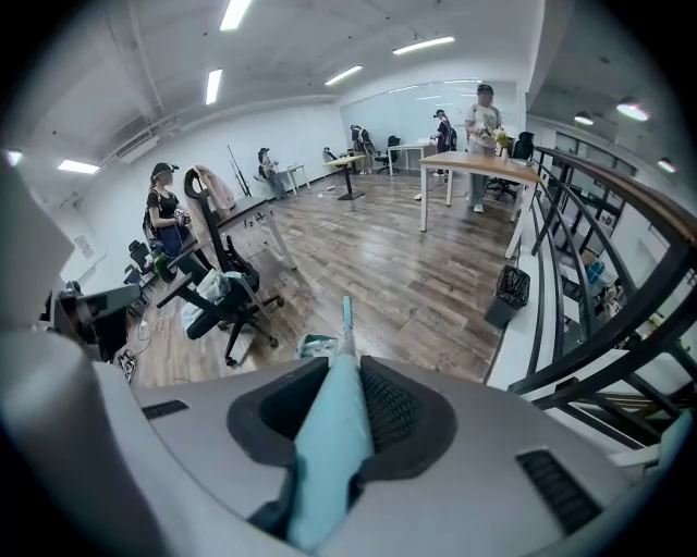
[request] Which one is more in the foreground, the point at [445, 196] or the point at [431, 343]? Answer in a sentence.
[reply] Pretty sure it's the point at [431, 343].
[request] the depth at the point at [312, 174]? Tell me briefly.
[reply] 5.13m or so.
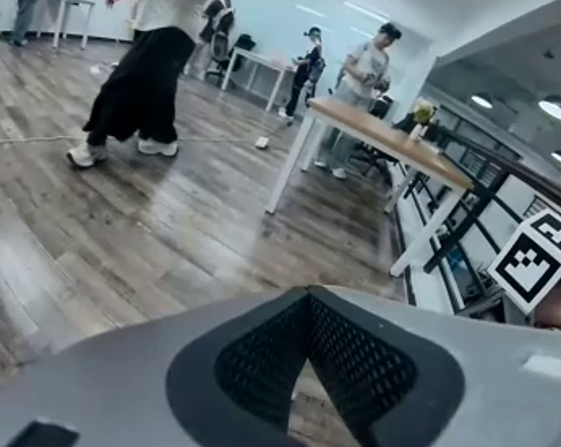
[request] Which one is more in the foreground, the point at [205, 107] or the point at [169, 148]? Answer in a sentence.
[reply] Pretty sure it's the point at [169, 148].
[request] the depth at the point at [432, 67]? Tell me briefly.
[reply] 3.16m or so.
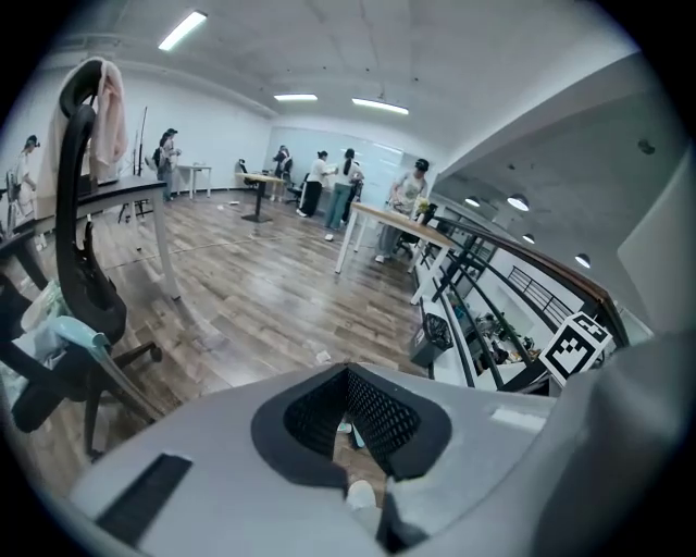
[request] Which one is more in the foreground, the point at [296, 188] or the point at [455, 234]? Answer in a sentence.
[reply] Pretty sure it's the point at [296, 188].
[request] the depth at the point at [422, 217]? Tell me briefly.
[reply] 1.76m or so.
